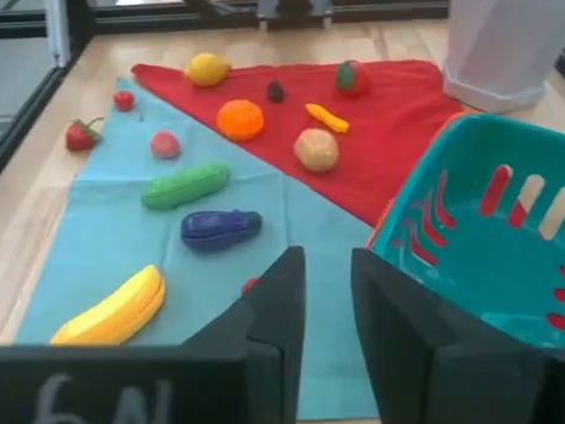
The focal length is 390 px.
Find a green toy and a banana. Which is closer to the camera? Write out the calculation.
Green toy: at (193, 182), depth ≈ 39.1 cm
Banana: at (109, 322), depth ≈ 28.8 cm
Depths: 28.8 < 39.1
Closer: banana
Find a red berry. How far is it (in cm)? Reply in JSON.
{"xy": [123, 96], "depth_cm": 50.3}
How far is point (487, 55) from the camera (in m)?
0.44
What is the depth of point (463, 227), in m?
0.37
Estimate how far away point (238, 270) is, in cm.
34.6
